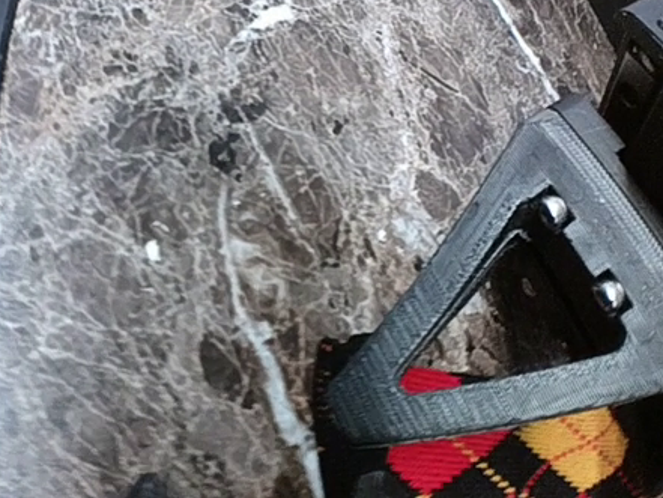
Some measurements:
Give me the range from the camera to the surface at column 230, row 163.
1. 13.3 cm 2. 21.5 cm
1. 13.3 cm
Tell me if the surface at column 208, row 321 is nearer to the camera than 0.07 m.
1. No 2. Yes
1. No
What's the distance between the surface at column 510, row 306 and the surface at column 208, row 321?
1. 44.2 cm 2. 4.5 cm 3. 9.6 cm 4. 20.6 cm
3. 9.6 cm
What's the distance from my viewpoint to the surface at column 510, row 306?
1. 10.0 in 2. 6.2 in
2. 6.2 in
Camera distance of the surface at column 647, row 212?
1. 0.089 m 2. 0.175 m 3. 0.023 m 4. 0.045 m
1. 0.089 m
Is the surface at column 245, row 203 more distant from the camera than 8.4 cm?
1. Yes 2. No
1. Yes
